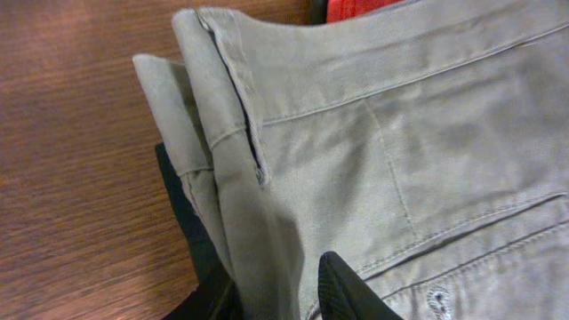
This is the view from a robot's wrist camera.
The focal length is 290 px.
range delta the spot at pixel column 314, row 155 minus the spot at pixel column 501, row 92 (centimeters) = -5
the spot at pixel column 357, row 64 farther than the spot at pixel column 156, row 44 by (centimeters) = 3
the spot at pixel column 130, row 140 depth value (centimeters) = 13
